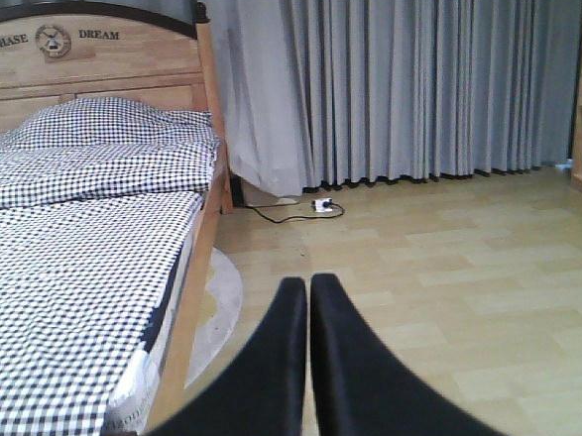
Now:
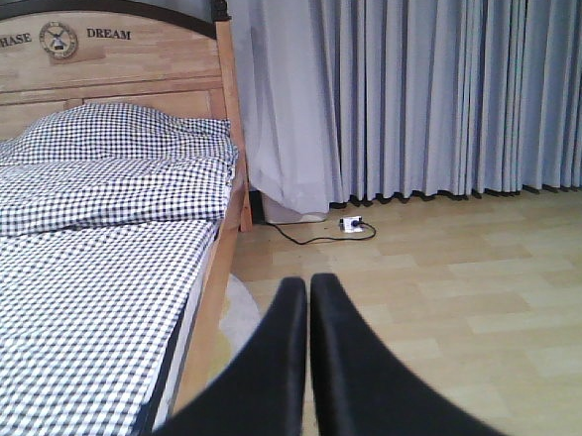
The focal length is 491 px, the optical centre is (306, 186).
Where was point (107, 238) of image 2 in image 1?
[110, 205]
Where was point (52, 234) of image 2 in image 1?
[61, 204]
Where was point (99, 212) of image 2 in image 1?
[102, 185]
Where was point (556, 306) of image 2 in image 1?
[493, 264]
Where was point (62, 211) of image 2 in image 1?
[70, 185]
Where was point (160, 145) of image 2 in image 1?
[148, 133]
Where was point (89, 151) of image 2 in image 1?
[85, 139]
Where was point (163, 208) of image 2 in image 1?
[156, 181]
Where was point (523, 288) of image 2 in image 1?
[467, 252]
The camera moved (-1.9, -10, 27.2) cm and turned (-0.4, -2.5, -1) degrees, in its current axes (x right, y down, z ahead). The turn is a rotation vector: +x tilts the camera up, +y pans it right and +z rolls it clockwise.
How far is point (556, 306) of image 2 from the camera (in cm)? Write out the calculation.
Match in image 1: (493, 264)
Lens distortion: small
Without the rotation = (493, 264) rotated by (0.4, 2.5, 1) degrees = (516, 265)
Shift in y = 265 - 306 = -41 px
Pixels from centre = 265 - 186 = 79 px
Depth = (focal length × move down - pixels from centre × move ahead) / shift = (491 × (-10) - 79 × 27.2) / (-41) = (-4910 - 2148.8) / (-41) = -7058.8 / (-41) = 172.2 cm
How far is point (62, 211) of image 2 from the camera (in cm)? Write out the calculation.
Match in image 1: (70, 185)
Lens distortion: small
Without the rotation = (70, 185) rotated by (0.4, 2.5, 1) degrees = (96, 178)
Shift in x = 96 - 62 = 34 px
Pixels from centre = 96 - 306 = -210 px
Depth = (focal length × move right - pixels from centre × move ahead) / shift = (491 × (-1.9) - (-210) × 27.2) / 34 = (-932.9 - (-5712)) / 34 = 4779.1 / 34 = 140.6 cm
